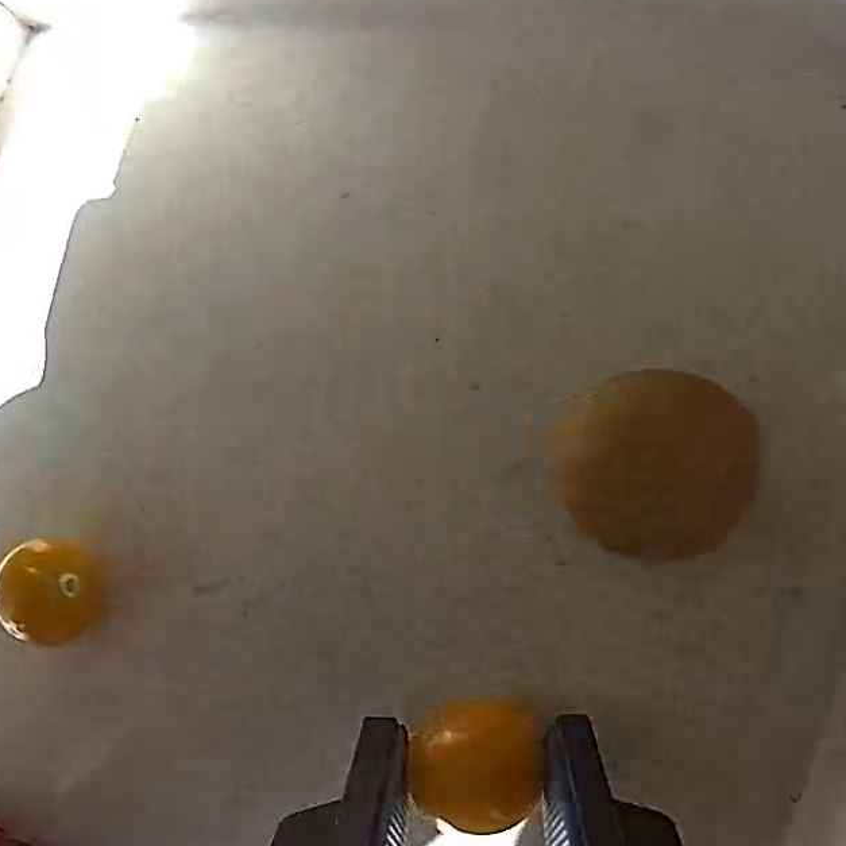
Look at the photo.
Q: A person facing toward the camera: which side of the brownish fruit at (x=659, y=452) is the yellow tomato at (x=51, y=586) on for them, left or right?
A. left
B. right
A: B.
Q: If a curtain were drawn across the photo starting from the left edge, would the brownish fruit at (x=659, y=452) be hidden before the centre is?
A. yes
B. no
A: B.
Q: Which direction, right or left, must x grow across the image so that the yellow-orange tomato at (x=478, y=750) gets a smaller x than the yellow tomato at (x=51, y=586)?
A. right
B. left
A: B.
